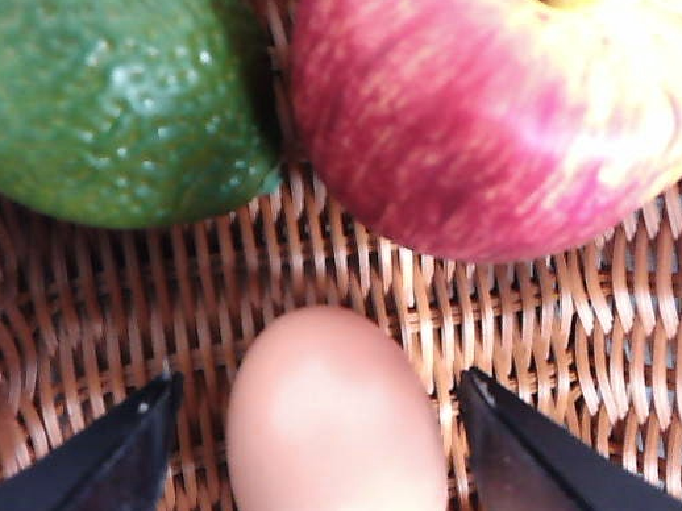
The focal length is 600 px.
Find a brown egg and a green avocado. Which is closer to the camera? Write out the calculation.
Brown egg: at (337, 462), depth ≈ 10.8 cm
Green avocado: at (77, 66), depth ≈ 8.3 cm
Comparison: 8.3 < 10.8
Answer: green avocado
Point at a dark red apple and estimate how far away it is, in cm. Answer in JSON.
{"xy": [503, 87], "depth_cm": 6.9}
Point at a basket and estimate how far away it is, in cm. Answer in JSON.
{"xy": [33, 318], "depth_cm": 13.4}
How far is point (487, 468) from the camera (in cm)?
10.4
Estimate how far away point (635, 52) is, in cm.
7.1
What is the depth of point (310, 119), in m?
0.09
